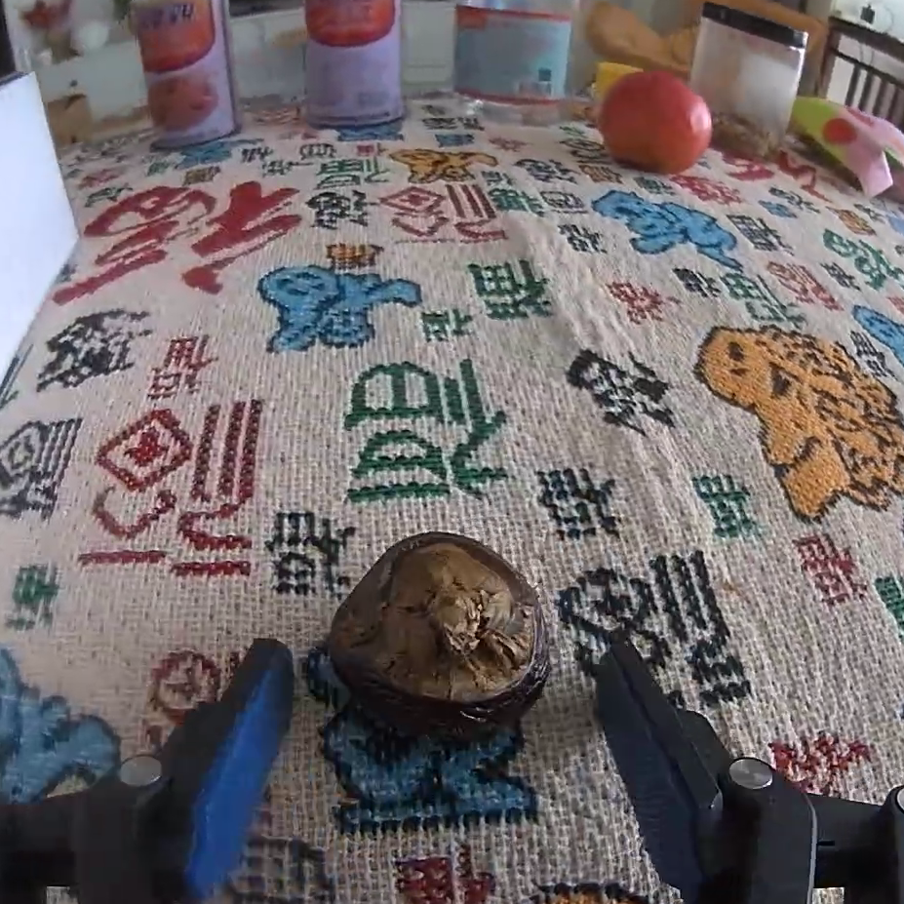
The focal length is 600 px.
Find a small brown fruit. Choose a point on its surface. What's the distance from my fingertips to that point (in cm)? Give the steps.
Where the fingertips would meet: pixel (440, 655), depth ≈ 13.1 cm
Small brown fruit: pixel (438, 638), depth ≈ 10.4 cm
Ahead = object depth - fingertip depth = 10.4 - 13.1 = -2.7 cm
Right of the fingertips ≈ 0.0 cm
Down from the fingertips ≈ -1.0 cm
Total distance = sqrt(ahead^2 + right^2 + down^2) = sqrt((-2.7)^2 + 0.0^2 + (-1.0)^2) = 2.9 cm
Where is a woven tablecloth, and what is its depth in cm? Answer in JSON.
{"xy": [644, 398], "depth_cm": 18.2}
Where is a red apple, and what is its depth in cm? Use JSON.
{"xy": [654, 118], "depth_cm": 27.5}
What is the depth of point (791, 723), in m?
0.116
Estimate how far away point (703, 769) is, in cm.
7.4
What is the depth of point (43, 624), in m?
0.127
